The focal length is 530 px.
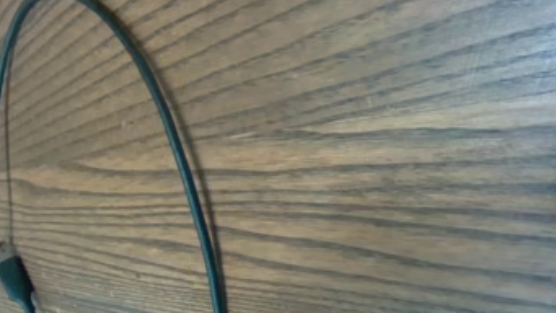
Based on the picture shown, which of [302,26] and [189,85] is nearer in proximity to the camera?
[302,26]

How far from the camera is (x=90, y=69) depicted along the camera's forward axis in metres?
0.235

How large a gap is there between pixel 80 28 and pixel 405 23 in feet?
0.508

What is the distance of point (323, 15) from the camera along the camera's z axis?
15.8cm

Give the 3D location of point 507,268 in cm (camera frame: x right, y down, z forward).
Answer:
(5.7, 2.8, 13.5)

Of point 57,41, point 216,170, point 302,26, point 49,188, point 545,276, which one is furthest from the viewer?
point 49,188

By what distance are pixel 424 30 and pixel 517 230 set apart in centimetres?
5.5

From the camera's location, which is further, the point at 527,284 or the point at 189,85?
the point at 189,85

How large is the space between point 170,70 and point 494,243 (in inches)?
5.06

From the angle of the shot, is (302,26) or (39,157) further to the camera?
(39,157)

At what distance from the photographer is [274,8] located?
0.168 m

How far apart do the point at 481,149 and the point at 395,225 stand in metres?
0.032

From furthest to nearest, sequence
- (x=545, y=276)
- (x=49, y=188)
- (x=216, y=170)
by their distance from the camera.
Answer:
(x=49, y=188) > (x=216, y=170) > (x=545, y=276)

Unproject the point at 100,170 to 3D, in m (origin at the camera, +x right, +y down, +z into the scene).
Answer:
(-0.084, 0.006, 0.243)

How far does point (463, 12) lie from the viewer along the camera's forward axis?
13.4cm

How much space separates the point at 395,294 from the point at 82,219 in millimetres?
169

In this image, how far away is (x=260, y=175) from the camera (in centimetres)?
18.1

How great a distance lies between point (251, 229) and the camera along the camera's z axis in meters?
0.188

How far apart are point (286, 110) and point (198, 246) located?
71 mm

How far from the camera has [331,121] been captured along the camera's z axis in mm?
161

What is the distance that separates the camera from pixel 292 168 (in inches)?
6.79

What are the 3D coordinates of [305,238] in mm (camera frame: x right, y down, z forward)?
(9, 27, 173)

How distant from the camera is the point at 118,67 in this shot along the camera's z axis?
222mm
